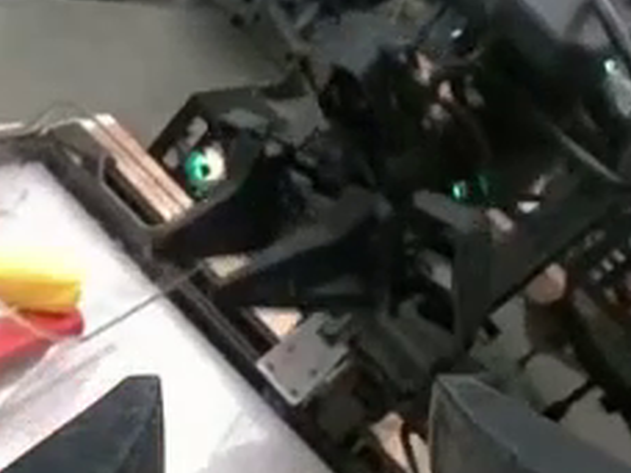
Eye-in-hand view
the point at (20, 441) depth: 55.1cm
closer one (the point at (167, 347), the point at (613, 333)): the point at (167, 347)
estimated depth of the point at (286, 347): 85.3cm
depth order the point at (242, 355) vs the point at (106, 338) - farther: the point at (242, 355)
camera-to-point at (142, 20) distance: 425.1cm
